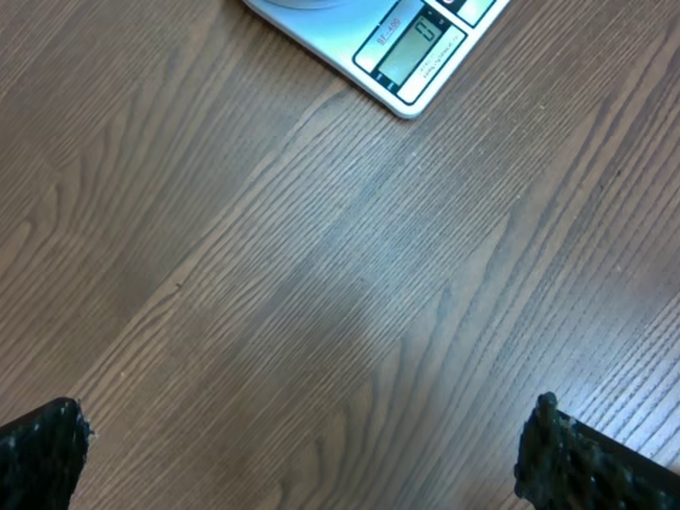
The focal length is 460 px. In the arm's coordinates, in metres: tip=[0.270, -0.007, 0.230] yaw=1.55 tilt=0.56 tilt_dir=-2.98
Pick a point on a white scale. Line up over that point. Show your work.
White scale: at (397, 43)
Going straight down, the gripper lands at: (343, 332)
Offset right in the image ~ 0.039 m
Offset up in the image ~ 0.208 m
Image right, in the arm's axes = (cos(yaw), sin(yaw)) = (cos(1.55), sin(1.55)) = (0.021, 1.000)
Image up, in the arm's axes = (-sin(yaw), cos(yaw)) = (-1.000, 0.021)
Move = offset right * image right + offset up * image up = 0.039 * (0.021, 1.000) + 0.208 * (-1.000, 0.021) = (-0.207, 0.043) m
Target = tip + move = (0.270, -0.007) + (-0.207, 0.043) = (0.063, 0.036) m
Length of the move = sqrt((-0.207)**2 + 0.043**2) = 0.211 m
Already lined up (within 0.02 m)? 0.211 >= 0.02, so no
